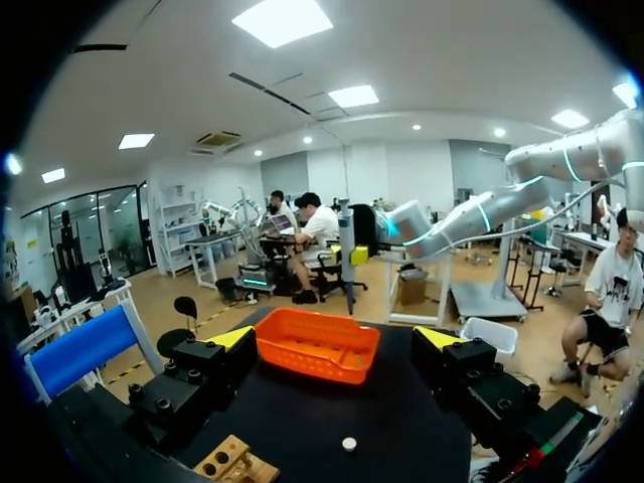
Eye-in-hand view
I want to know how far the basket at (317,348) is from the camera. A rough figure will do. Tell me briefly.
Roughly 21 inches from the viewpoint.
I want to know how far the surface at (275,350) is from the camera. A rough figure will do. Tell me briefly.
Roughly 17 inches from the viewpoint.
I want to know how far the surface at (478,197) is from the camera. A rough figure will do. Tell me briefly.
Roughly 18 inches from the viewpoint.
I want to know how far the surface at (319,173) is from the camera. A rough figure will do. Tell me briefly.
Roughly 213 inches from the viewpoint.
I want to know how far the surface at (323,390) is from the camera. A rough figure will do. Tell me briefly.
Roughly 15 inches from the viewpoint.
